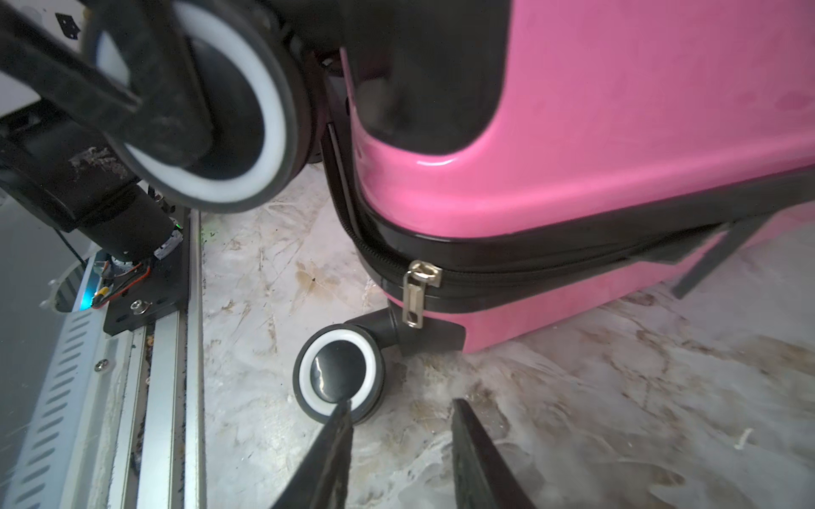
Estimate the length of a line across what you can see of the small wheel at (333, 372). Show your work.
True span ~ 5.5 cm
Edge pixels: (293, 371), (384, 375)
Span in pixels = sqrt((384 - 293)**2 + (375 - 371)**2) = 91 px
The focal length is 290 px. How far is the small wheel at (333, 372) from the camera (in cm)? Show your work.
Depth = focal length * true span / span in pixels = 290 * 5.5 / 91 = 17.5 cm
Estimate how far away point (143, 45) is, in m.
0.07
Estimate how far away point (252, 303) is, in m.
0.27
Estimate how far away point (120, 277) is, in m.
0.30
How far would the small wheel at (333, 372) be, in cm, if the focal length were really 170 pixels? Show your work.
Depth = focal length * true span / span in pixels = 170 * 5.5 / 91 = 10.3 cm
